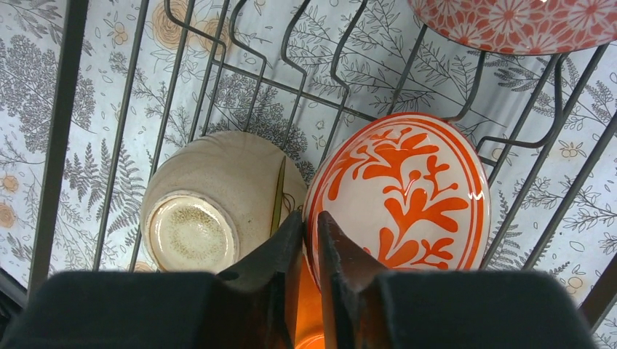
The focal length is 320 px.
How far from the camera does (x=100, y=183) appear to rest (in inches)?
11.70

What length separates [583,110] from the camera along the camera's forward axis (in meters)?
0.200

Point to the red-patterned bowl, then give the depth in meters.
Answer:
[407,189], 0.202 meters

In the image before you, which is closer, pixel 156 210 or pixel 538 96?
pixel 156 210

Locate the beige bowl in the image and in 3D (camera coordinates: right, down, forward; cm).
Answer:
[219, 197], at (-5.0, 1.1, 17.2)

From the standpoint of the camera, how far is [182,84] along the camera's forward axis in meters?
0.259

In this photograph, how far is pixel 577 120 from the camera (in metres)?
0.201

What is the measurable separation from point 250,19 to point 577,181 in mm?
243

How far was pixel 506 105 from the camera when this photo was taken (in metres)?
0.209

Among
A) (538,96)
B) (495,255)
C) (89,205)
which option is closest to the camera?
(538,96)

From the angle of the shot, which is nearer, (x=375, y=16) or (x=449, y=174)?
(x=449, y=174)

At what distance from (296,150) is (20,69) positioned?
0.278 metres

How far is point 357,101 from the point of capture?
23.0 cm

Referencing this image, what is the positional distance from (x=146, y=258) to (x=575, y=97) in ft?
1.200

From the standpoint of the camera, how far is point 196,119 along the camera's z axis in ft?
0.768

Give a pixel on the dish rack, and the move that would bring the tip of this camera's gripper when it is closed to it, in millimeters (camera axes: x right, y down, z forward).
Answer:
(58,131), offset (-133, -43, 15)

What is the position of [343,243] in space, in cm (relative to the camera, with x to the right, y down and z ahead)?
(1.0, 2.1, 9.9)

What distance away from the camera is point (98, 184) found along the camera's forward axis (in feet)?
0.977

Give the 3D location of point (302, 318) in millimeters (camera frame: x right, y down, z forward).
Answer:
(-5, 84, 187)

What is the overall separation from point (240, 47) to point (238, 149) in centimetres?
9.6
